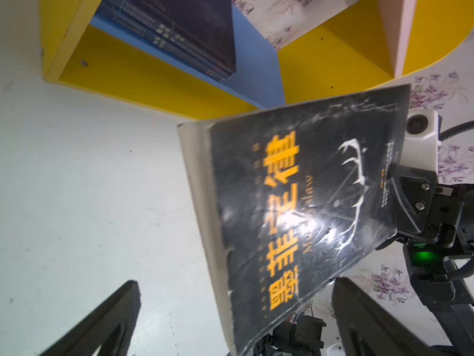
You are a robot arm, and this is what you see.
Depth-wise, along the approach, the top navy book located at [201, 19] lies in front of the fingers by 26.6 centimetres.
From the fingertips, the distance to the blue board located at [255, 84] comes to 43.5 centimetres.
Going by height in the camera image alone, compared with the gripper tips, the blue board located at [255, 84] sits higher.
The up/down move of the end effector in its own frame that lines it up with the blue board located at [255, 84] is 5.7 centimetres up.
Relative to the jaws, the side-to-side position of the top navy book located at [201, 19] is 4.5 centimetres left.
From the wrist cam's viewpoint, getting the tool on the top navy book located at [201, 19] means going up.
